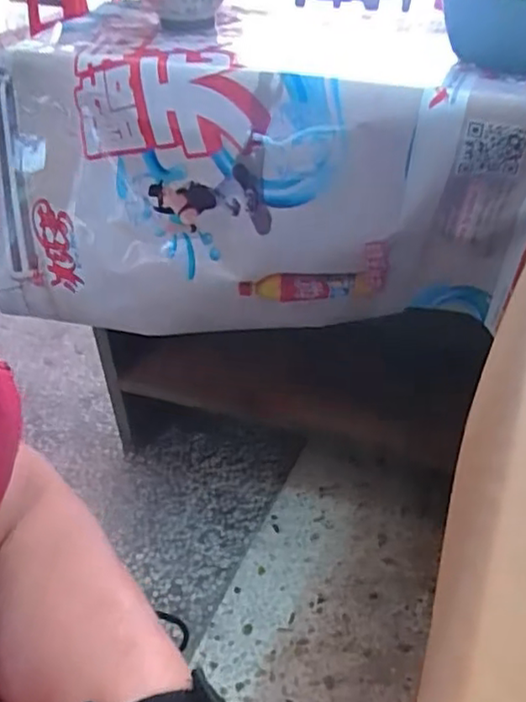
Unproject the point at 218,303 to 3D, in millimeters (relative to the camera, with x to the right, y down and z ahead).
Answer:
(-60, -64, 901)

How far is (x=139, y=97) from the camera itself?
840mm

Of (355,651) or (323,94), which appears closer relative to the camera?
(323,94)

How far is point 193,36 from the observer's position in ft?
3.078

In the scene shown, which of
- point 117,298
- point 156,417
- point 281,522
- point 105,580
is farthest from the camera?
point 156,417

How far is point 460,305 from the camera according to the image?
913mm

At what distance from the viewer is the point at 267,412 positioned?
1136mm

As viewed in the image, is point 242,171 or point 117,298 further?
point 117,298

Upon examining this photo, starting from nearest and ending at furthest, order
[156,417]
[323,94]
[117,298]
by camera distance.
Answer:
[323,94] → [117,298] → [156,417]

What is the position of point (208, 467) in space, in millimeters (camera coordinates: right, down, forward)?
(-109, 234, 1304)

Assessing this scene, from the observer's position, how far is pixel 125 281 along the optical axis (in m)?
0.938

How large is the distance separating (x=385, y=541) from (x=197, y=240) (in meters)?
0.644

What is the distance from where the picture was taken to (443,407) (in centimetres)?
101.3

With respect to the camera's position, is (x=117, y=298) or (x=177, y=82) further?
(x=117, y=298)

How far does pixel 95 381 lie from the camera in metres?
1.513

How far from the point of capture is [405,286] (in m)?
0.890

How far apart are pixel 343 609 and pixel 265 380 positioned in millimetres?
397

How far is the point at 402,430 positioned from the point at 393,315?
0.222 metres

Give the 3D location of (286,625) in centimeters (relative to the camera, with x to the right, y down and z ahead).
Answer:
(3.8, 44.5, 103.2)

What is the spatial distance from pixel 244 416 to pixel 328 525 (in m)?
0.255

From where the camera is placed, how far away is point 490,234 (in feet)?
2.603

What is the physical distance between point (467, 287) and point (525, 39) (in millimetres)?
353

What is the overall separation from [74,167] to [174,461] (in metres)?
0.646
